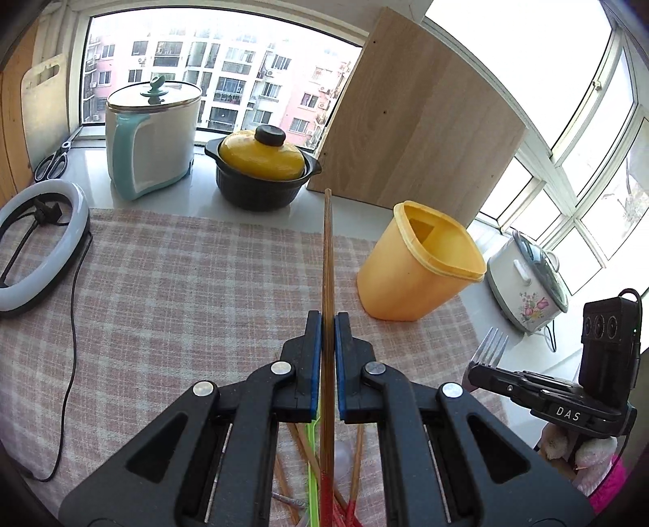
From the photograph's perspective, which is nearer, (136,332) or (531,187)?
(136,332)

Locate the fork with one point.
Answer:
[489,345]

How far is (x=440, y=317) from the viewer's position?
41.3cm

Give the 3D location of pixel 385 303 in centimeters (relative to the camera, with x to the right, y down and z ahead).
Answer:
(7.9, 6.3, 32.3)

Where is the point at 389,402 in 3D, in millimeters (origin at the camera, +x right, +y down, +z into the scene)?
(19, 43, 63)

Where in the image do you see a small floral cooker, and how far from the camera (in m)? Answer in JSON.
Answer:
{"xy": [523, 283], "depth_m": 0.446}

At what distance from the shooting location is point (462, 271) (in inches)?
10.25

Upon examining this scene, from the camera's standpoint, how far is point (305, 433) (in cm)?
20.8

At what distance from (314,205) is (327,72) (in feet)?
1.00

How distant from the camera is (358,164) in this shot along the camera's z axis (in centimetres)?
49.1

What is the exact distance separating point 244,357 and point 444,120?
0.58 m

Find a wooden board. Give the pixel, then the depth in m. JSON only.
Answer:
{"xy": [417, 133], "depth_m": 0.465}

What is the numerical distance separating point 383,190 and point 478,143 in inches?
11.68

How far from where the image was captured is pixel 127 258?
0.25 metres

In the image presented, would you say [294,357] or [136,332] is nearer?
[294,357]

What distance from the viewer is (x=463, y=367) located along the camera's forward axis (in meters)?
0.35

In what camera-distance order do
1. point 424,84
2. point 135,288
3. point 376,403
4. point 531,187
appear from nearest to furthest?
point 376,403, point 135,288, point 424,84, point 531,187

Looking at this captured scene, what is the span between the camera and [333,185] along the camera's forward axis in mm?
515

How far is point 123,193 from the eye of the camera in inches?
10.47

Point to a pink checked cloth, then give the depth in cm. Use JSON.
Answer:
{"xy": [181, 283], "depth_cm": 26.6}

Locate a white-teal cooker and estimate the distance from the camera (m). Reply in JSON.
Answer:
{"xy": [152, 138], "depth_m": 0.258}

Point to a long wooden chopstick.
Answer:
(327, 259)

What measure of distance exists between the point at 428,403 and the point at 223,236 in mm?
336
